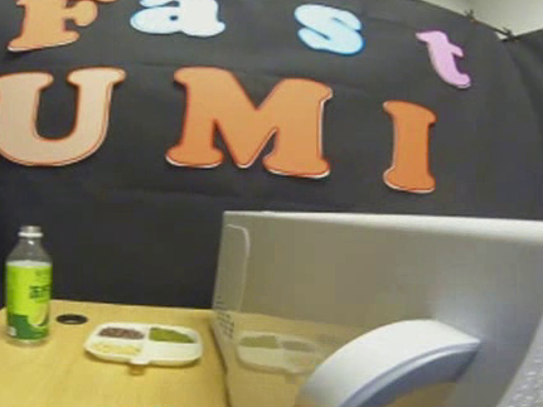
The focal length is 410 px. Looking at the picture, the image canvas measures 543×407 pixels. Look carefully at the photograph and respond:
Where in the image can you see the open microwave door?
(411,304)

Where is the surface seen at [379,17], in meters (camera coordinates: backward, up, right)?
(-1.074, 0.628, 0.374)

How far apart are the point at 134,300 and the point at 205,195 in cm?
32.7

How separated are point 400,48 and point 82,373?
3.853 feet

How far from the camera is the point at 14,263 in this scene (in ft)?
1.409

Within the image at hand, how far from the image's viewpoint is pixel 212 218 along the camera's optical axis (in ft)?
2.977

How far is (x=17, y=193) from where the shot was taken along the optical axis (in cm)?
79.8

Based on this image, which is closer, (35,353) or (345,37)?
(35,353)

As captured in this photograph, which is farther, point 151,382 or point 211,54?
point 211,54

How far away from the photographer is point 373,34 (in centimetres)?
105.0

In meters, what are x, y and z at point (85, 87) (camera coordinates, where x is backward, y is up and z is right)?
(-0.830, 0.321, -0.406)

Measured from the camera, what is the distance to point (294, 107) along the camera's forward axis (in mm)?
948

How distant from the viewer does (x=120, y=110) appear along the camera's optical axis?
0.852 metres

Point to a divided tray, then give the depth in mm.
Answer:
(144, 343), 536 mm

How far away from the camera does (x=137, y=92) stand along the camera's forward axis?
2.828 ft

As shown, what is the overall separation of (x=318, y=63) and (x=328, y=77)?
0.154 feet

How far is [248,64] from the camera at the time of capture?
0.941m

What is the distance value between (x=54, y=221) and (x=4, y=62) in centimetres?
49.7

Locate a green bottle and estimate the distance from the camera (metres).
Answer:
(28,287), 0.436 metres

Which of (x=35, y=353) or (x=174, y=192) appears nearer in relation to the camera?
(x=35, y=353)
